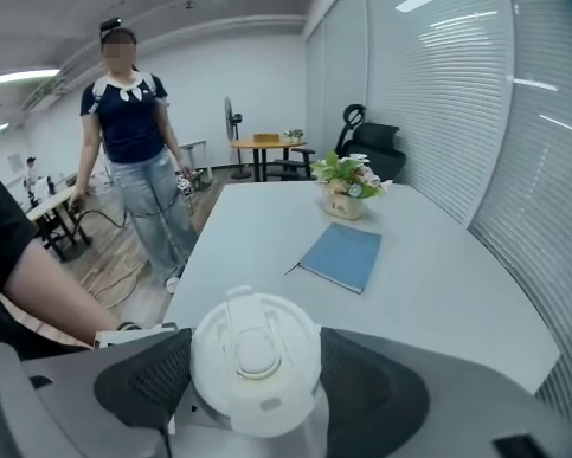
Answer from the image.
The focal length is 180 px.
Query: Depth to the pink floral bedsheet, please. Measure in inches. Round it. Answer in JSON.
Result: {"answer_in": null}
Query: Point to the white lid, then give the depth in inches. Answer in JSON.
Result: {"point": [256, 361], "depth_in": 3}
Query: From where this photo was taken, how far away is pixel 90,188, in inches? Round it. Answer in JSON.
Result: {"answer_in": 107}
